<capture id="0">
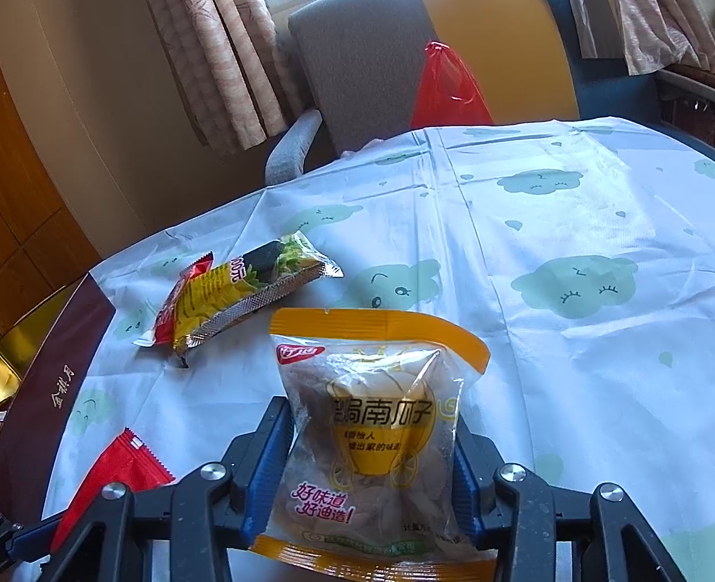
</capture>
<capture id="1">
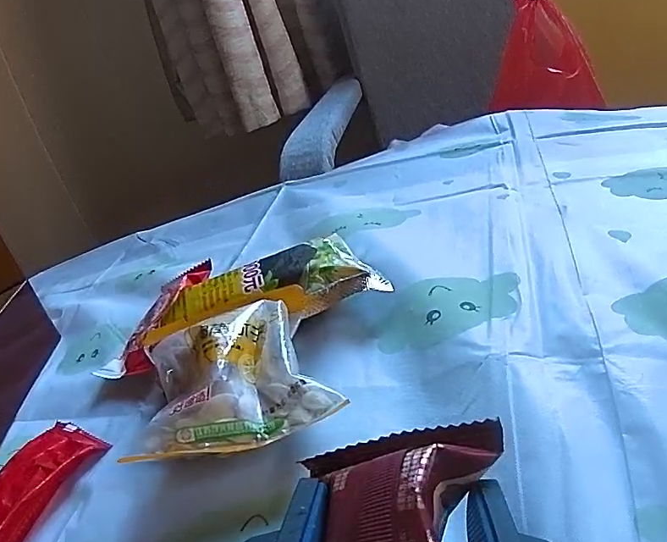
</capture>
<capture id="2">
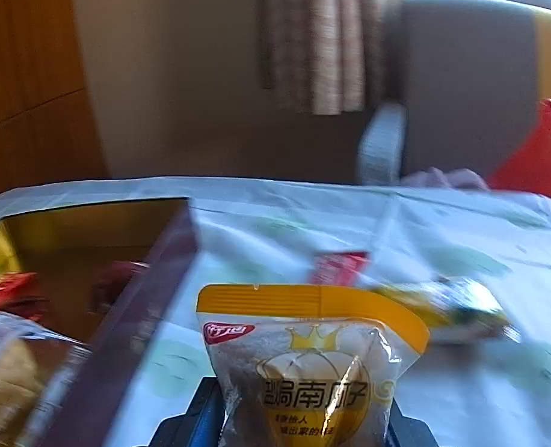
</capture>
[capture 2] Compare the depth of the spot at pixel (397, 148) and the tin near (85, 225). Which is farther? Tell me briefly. I think the spot at pixel (397, 148).
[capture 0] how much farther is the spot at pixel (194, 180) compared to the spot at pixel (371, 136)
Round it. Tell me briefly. About 39 cm further away.
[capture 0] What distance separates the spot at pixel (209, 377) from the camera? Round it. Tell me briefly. I'd estimate 18 cm.
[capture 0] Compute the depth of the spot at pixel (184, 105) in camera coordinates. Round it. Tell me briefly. The camera is 107 cm from the spot at pixel (184, 105).
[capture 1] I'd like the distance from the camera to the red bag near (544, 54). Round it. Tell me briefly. 56 cm, roughly.
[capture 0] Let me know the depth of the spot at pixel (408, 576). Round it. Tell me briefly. Roughly 7 cm.
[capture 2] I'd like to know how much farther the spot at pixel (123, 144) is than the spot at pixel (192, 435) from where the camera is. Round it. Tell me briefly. 166 cm.
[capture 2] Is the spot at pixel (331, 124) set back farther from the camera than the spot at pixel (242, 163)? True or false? False.
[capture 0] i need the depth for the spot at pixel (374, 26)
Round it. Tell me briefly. Its depth is about 76 cm.
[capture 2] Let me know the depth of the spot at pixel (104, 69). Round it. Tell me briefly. About 157 cm from the camera.
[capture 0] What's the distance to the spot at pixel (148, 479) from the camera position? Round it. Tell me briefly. Its depth is about 13 cm.
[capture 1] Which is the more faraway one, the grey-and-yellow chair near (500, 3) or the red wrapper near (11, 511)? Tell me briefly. Probably the grey-and-yellow chair.
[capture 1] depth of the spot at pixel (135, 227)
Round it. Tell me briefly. That's 159 cm.
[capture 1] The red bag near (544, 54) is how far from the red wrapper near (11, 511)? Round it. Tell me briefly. About 65 cm, straight-line.
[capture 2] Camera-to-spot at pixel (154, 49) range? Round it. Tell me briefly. Roughly 143 cm from the viewpoint.
